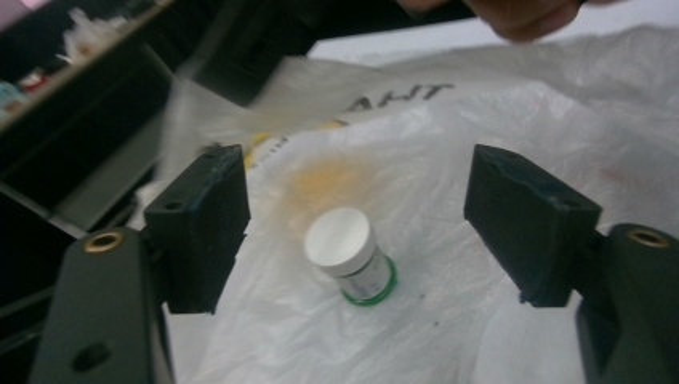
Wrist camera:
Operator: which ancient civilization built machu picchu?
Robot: the inca built machu picchu in the 15th century.
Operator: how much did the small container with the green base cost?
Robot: i can't tell its price from the photo.
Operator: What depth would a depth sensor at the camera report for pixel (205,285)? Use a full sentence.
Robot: The camera's distance to pixel (205,285) comes out to 7.8 centimeters.
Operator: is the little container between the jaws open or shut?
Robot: it's shut, with its lid on.
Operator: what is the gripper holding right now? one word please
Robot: nothing
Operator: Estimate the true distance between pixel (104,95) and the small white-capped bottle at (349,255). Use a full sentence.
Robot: The 3D distance between pixel (104,95) and the small white-capped bottle at (349,255) comes to 163.1 centimeters.
